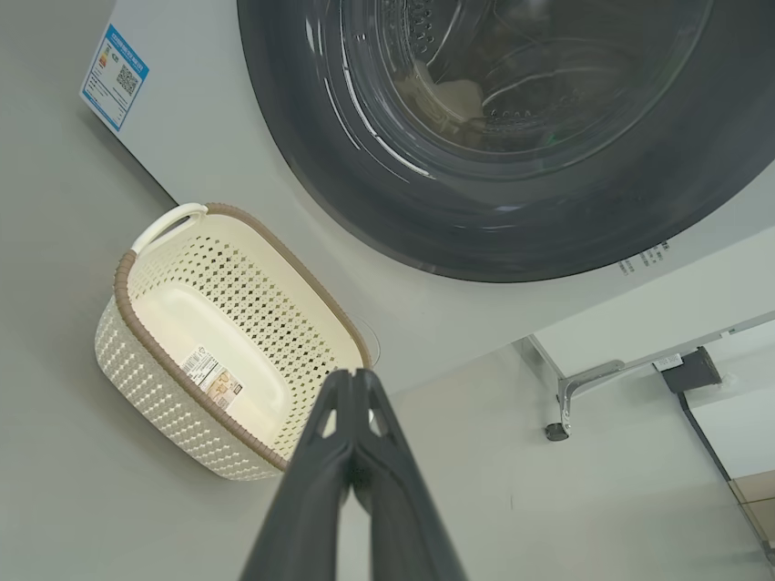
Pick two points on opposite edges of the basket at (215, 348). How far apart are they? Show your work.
Actual span ≈ 23.8 cm
Edges: (149, 419), (298, 261)
Span in the image = √((298 - 149)² + (419 - 261)²) = 217 px
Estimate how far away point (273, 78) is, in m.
0.42
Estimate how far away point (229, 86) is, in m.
0.47
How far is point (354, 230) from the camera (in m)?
0.47
